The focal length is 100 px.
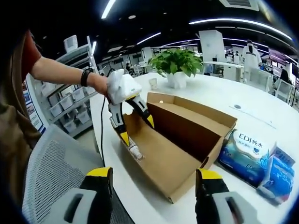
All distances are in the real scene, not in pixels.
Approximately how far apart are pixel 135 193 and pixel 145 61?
6.662 metres

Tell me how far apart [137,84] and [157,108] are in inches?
5.25

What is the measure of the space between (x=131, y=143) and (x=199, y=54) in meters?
6.171

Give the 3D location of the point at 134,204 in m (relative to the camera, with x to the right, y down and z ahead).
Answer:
(-0.036, 0.205, 0.156)

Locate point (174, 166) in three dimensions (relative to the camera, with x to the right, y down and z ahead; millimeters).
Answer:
(63, 136, 224)

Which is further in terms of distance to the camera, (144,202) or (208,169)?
(208,169)

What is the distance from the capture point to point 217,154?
0.179 meters

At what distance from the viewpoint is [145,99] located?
675 mm

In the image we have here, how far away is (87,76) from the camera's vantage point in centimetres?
26.1

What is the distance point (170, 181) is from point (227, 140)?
17.0 cm

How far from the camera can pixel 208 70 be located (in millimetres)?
3448

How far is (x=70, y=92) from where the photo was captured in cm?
185.0

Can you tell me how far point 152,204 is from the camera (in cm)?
15.2

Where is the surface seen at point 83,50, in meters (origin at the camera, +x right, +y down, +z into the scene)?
(-1.527, -1.467, 1.681)

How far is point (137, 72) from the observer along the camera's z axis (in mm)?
5777

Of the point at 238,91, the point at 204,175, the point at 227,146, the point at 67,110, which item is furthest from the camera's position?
the point at 67,110

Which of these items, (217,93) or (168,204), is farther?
(217,93)

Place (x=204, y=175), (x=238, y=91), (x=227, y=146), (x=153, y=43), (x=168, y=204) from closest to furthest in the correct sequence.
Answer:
(x=204, y=175) → (x=168, y=204) → (x=227, y=146) → (x=238, y=91) → (x=153, y=43)

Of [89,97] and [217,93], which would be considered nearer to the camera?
[217,93]

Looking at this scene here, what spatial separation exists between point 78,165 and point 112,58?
6.638m

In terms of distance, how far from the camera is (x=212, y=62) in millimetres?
2768

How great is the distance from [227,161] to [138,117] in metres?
0.324

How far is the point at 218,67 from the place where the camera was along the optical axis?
10.935ft
